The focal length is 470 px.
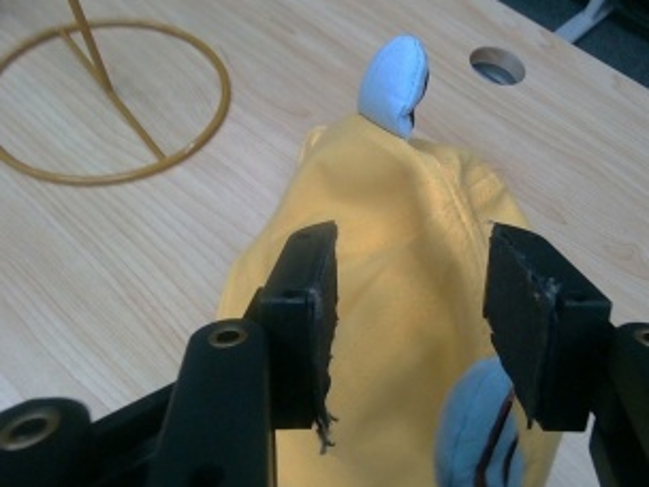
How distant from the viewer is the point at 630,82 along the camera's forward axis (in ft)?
1.288

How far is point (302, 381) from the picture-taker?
7.6cm

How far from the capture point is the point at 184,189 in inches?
11.79

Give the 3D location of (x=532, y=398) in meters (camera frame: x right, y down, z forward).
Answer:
(0.035, 0.026, 0.075)

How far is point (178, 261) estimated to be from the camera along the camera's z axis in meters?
0.274

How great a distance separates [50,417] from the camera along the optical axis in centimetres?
5.9

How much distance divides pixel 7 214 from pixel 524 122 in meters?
0.356

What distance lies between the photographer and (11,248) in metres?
0.272

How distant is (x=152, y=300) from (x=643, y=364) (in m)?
0.245

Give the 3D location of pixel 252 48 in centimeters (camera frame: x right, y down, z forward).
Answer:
(-5.6, -15.5, 37.2)

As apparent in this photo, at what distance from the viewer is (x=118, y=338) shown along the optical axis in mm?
250

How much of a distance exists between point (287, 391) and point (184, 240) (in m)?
0.220

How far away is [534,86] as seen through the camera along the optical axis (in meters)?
0.378

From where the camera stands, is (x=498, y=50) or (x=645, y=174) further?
(x=498, y=50)

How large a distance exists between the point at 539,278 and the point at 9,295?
0.893ft

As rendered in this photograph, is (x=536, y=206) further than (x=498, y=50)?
No

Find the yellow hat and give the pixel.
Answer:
[406, 242]

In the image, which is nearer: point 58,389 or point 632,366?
point 632,366
